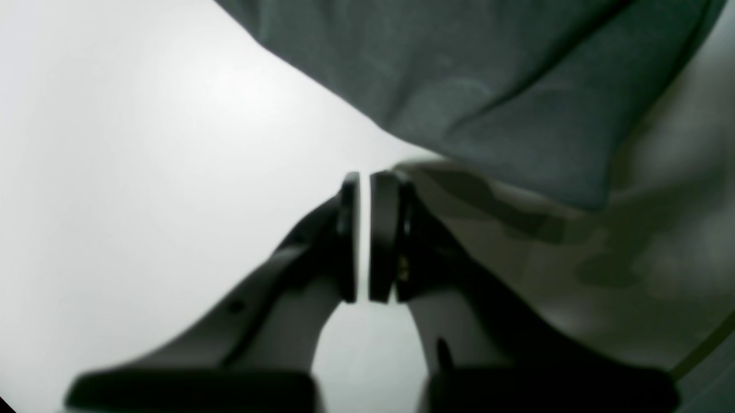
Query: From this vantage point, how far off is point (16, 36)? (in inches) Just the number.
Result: 4.8
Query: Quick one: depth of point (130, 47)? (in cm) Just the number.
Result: 11.7
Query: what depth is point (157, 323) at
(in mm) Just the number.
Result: 177
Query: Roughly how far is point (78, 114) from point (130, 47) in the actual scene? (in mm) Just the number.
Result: 43
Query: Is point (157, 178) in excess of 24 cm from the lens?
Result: No
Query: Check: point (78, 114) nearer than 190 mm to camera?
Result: Yes
